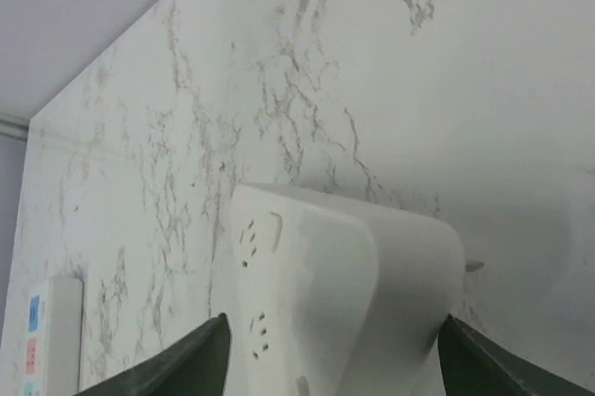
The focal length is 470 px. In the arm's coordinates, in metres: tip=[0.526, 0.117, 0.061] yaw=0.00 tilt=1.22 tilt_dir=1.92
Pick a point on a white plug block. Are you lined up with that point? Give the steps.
White plug block: pixel (351, 283)
Where the gripper would land if it went straight down: (334, 328)
Offset right in the picture ≈ 0.016 m
Offset up in the picture ≈ 0.011 m
Picture right, in the arm's axes = (cos(yaw), sin(yaw)) = (cos(0.00), sin(0.00)) = (1.000, 0.000)
Picture up, in the arm's axes = (-sin(yaw), cos(yaw)) = (0.000, 1.000)
Move = offset right * picture right + offset up * picture up = 0.016 * (1.000, 0.000) + 0.011 * (0.000, 1.000) = (0.016, 0.011) m
Target = tip + move = (0.526, 0.117) + (0.016, 0.011) = (0.542, 0.128) m
Distance to move = sqrt(0.016^2 + 0.011^2) = 0.019 m
Lined up (within 0.02 m)? 0.019 < 0.02, so yes
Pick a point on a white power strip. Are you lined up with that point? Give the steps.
White power strip: pixel (54, 321)
Where the gripper would land if it went straight down: (334, 328)
Offset right in the picture ≈ -0.385 m
Offset up in the picture ≈ 0.030 m
Picture right, in the arm's axes = (cos(yaw), sin(yaw)) = (cos(0.00), sin(0.00)) = (1.000, 0.000)
Picture up, in the arm's axes = (-sin(yaw), cos(yaw)) = (0.000, 1.000)
Move = offset right * picture right + offset up * picture up = -0.385 * (1.000, 0.000) + 0.030 * (0.000, 1.000) = (-0.385, 0.030) m
Target = tip + move = (0.526, 0.117) + (-0.385, 0.030) = (0.141, 0.147) m
Distance to move = sqrt((-0.385)^2 + 0.030^2) = 0.386 m
Lined up (within 0.02 m)? 0.386 >= 0.02, so no
